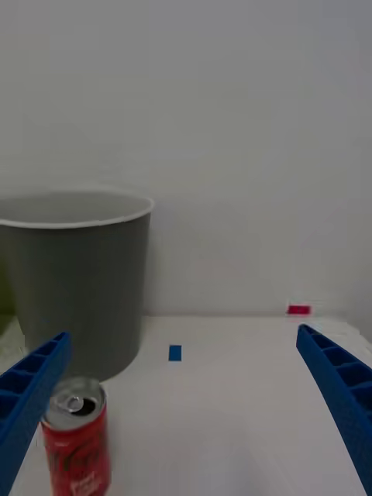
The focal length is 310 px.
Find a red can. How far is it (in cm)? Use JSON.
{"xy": [76, 446], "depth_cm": 23.9}
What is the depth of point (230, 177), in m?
0.49
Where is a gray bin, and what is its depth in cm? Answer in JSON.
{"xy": [77, 279], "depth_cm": 33.7}
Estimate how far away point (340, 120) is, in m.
0.46
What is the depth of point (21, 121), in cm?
43.9
